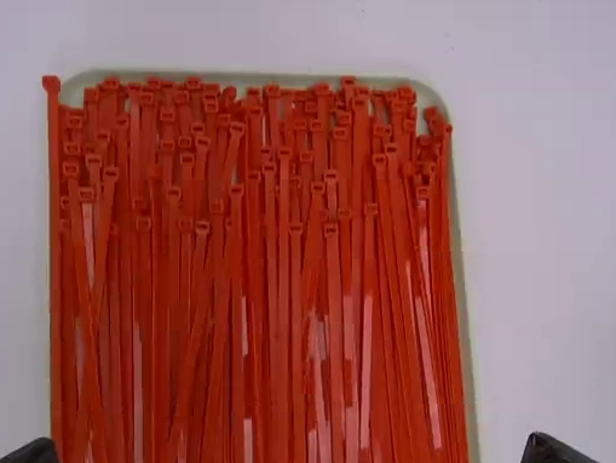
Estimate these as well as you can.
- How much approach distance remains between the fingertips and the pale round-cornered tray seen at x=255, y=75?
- 27.1cm
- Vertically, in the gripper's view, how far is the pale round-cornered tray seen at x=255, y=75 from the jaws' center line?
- 6.2cm up
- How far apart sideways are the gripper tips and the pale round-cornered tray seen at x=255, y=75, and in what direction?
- 2.3cm left
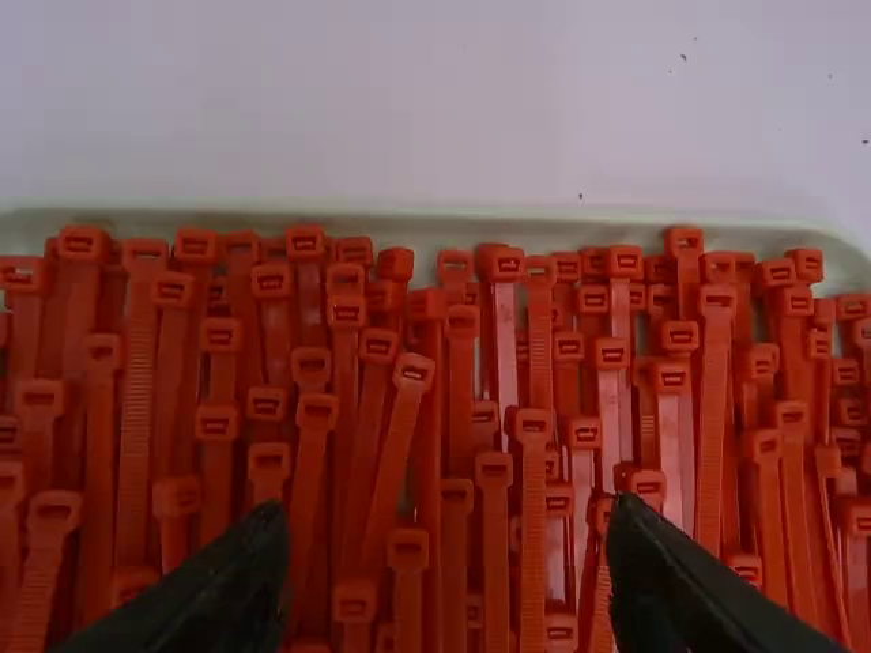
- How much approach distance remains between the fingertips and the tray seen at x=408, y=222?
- 6.8cm
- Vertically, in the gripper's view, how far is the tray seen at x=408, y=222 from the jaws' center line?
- 3.7cm up
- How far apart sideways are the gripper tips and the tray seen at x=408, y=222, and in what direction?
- 1.1cm left
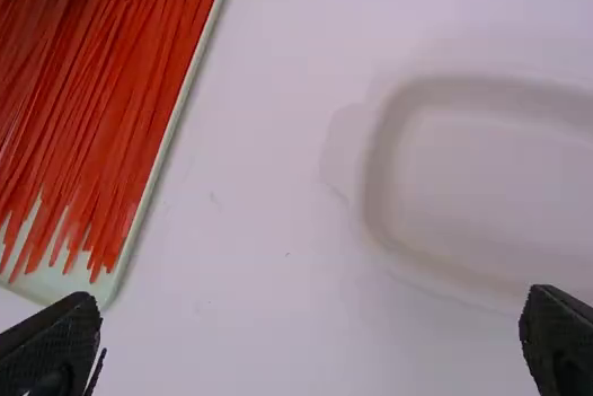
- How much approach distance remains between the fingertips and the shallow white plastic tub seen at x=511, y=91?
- 21.3cm
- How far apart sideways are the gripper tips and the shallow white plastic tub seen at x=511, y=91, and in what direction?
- 13.4cm right
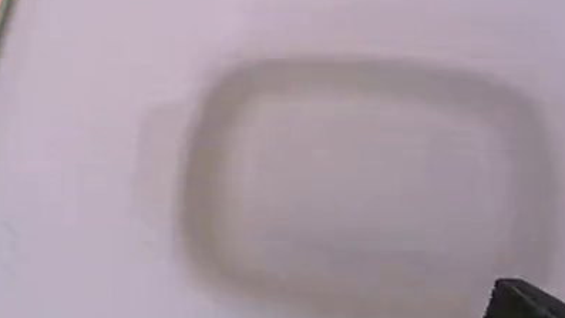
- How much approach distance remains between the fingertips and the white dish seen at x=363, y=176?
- 19.6cm
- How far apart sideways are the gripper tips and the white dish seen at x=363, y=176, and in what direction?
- 7.7cm right
